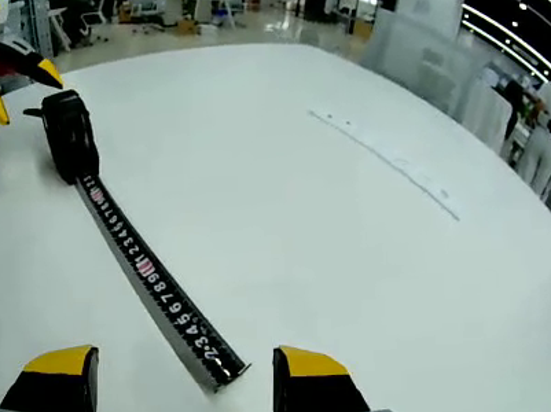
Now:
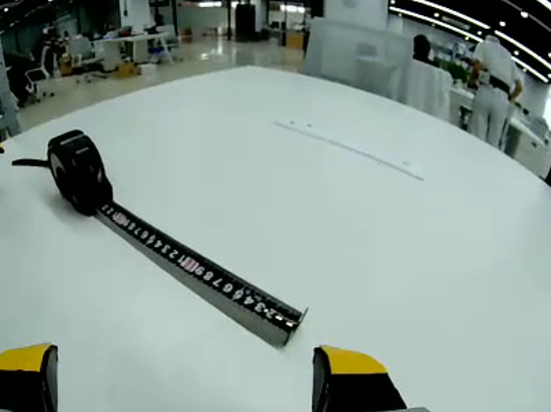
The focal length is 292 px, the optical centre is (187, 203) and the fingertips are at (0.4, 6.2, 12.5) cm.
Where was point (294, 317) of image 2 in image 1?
[234, 367]
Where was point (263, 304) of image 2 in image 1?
[206, 339]
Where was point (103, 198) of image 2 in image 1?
[88, 168]
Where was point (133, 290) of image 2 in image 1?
[82, 280]
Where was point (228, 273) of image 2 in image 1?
[180, 291]
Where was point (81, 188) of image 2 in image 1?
[64, 155]
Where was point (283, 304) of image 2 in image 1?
[228, 347]
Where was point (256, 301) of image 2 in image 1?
[200, 333]
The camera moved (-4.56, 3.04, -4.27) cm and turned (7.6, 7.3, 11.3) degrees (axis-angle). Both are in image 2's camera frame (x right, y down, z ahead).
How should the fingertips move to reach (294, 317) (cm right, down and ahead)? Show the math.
Match in image 1: (234, 367)
Lens distortion: noticeable, but triangulation still works here
With the camera's turn undone = (234, 367) rotated by (-7.6, -7.3, -11.3) degrees = (236, 408)
Parallax in y = 408 - 317 = 91 px
Pixels from centre = 408 - 203 = 205 px
Depth = (focal length * move down - pixels from centre * move ahead) / parallax = (292 * 3.04 - 205 * (-4.27)) / 91 = (887.68 - (-875.35)) / 91 = 1763.03 / 91 = 19.4 cm
Right of the camera ≈ 7.9 cm
Down from the camera ≈ 8.4 cm
From the fingertips = (right, down, depth) - fingertips = (7.9, 8.4, 19.4) - (0.4, 6.2, 12.5) = (7.5, 2.2, 6.9) cm
Is that point where the fingertips would close? no
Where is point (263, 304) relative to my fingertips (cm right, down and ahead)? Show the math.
Match in image 1: (206, 339)
Lens distortion: noticeable, but triangulation still works here
With the camera's turn undone = (206, 339) rotated by (-7.6, -7.3, -11.3) degrees = (201, 385)
Parallax in y = 385 - 304 = 81 px
Pixels from centre = 385 - 203 = 182 px
Depth = (focal length * move down - pixels from centre * move ahead) / parallax = (292 * 3.04 - 182 * (-4.27)) / 81 = (887.68 - (-777.14)) / 81 = 1664.82 / 81 = 20.6 cm
Right of the camera ≈ 5.7 cm
Down from the camera ≈ 7.6 cm
From the fingertips = (right, down, depth) - fingertips = (5.7, 7.6, 20.6) - (0.4, 6.2, 12.5) = (5.3, 1.4, 8.1) cm
Is that point where the fingertips would close? no
